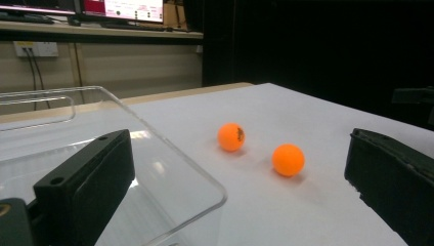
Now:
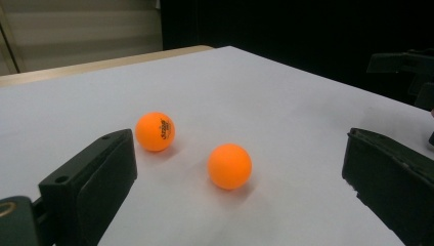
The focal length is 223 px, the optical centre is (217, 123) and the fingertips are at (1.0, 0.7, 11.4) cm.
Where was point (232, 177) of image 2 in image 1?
[291, 167]
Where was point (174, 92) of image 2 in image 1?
[233, 115]
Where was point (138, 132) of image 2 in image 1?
[220, 136]
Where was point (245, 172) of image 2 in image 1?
[301, 162]
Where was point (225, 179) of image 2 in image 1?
[286, 168]
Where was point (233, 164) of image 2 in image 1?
[292, 157]
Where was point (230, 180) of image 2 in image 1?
[290, 169]
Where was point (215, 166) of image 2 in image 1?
[278, 158]
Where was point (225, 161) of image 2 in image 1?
[287, 154]
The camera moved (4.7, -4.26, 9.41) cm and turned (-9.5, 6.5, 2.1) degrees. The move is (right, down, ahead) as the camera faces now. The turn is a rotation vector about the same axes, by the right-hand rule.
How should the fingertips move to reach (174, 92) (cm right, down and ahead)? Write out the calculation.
Same point in image 1: (233, 115)
Lens distortion: small
With the camera's turn undone = (233, 115) rotated by (9.5, -6.5, -2.1) degrees = (207, 77)
Shift in x = 207 - 174 = 33 px
Pixels from centre = 207 - 217 = -10 px
Depth = (focal length * move right - pixels from centre * move ahead) / shift = (223 * 4.7 - (-10) * 9.41) / 33 = (1048.1 - (-94.1)) / 33 = 1142.2 / 33 = 34.6 cm
Right of the camera = (x - centre x) * depth / focal length = (174 - 217) * 34.6 / 223 = -6.7 cm
Down from the camera = (y - centre y) * depth / focal length = (92 - 123) * 34.6 / 223 = -4.8 cm
Offset = (right, down, depth) - fingertips = (-6.7, -4.8, 34.6) - (1.0, 0.7, 11.4) = (-7.7, -5.5, 23.2) cm
Is that point where the fingertips would close? no
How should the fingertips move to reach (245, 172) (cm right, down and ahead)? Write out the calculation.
Same point in image 1: (301, 162)
Lens distortion: small
With the camera's turn undone = (301, 162) rotated by (9.5, -6.5, -2.1) degrees = (273, 121)
Shift in y = 121 - 172 = -51 px
Pixels from centre = 121 - 123 = -2 px
Depth = (focal length * move down - pixels from centre * move ahead) / shift = (223 * (-4.26) - (-2) * 9.41) / (-51) = (-949.98 - (-18.82)) / (-51) = -931.16 / (-51) = 18.3 cm
Right of the camera = (x - centre x) * depth / focal length = (245 - 217) * 18.3 / 223 = 2.3 cm
Down from the camera = (y - centre y) * depth / focal length = (172 - 123) * 18.3 / 223 = 4.0 cm
Offset = (right, down, depth) - fingertips = (2.3, 4.0, 18.3) - (1.0, 0.7, 11.4) = (1.3, 3.3, 6.9) cm
Is that point where the fingertips would close? no
